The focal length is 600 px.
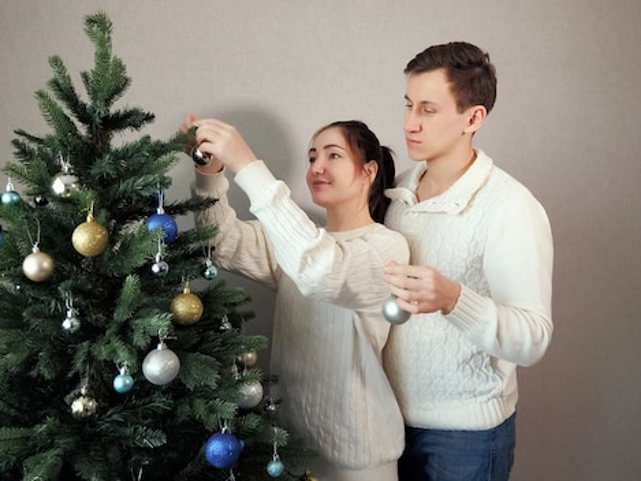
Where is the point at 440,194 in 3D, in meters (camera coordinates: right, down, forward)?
(0.27, -0.10, 1.35)

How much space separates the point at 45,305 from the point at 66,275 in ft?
0.19

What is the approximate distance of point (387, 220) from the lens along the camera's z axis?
1.45 meters

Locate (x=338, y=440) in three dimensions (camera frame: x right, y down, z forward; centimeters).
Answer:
(4, 42, 126)

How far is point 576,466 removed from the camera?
6.70ft

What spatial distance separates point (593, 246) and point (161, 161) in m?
1.51

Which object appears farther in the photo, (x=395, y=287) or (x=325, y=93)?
(x=325, y=93)

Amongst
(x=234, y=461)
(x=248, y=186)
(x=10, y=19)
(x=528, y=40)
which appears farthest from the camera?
(x=528, y=40)

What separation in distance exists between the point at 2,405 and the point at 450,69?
42.0 inches

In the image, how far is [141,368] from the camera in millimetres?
970

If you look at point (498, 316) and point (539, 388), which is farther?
point (539, 388)

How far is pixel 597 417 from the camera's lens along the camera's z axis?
204 cm

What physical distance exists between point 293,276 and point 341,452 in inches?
16.4

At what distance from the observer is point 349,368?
1.27 meters

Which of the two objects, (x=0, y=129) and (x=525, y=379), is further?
(x=525, y=379)

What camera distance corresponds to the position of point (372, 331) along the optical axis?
1.32 m

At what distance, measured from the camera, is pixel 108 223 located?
38.9 inches

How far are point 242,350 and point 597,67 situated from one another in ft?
4.90

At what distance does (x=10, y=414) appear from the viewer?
0.97 meters

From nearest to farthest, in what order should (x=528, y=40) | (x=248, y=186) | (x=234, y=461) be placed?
(x=234, y=461) < (x=248, y=186) < (x=528, y=40)

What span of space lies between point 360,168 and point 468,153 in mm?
247

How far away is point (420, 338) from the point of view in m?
1.33

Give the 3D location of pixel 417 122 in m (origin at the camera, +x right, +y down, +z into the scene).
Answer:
(0.21, -0.26, 1.30)
